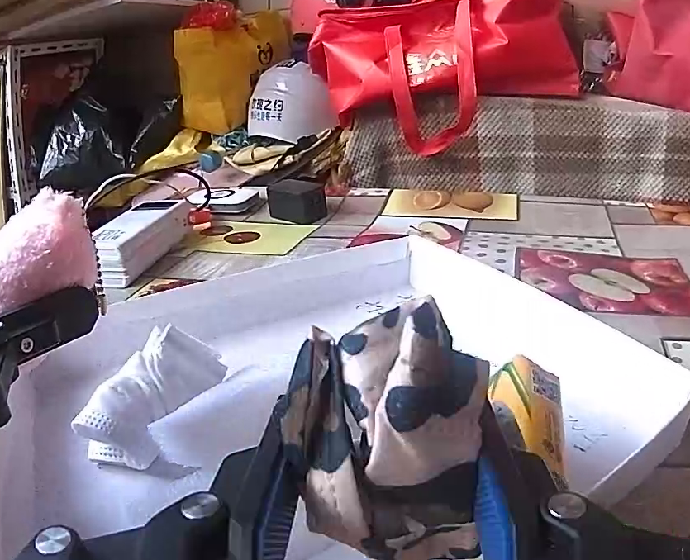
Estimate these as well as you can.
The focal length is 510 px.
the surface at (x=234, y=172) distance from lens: 90.7 centimeters
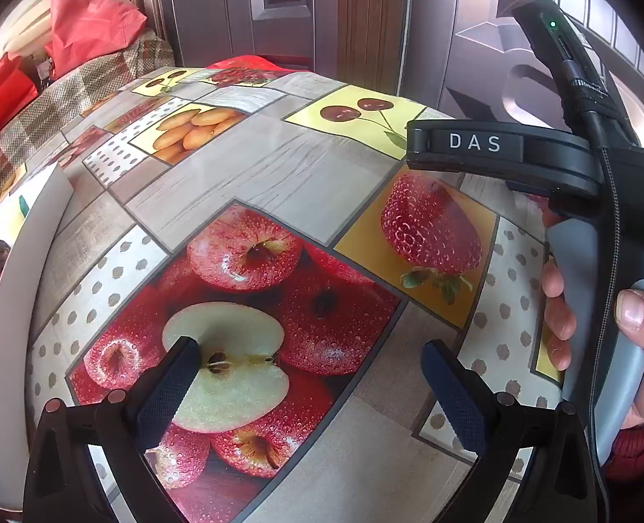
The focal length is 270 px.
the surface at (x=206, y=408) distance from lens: 9.2 centimeters
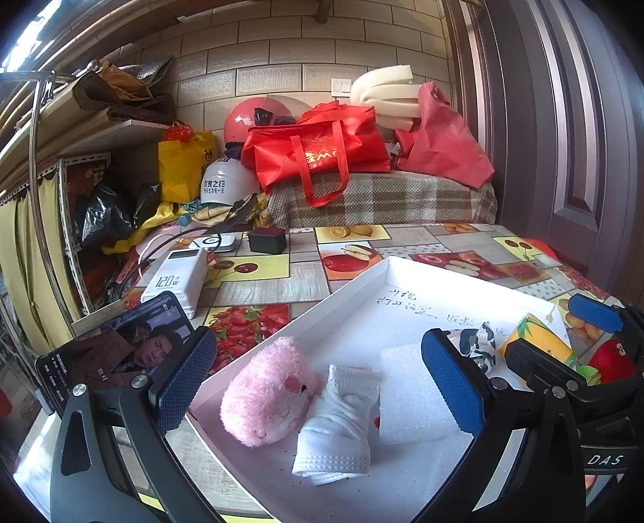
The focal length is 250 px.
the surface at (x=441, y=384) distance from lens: 8.3 centimeters
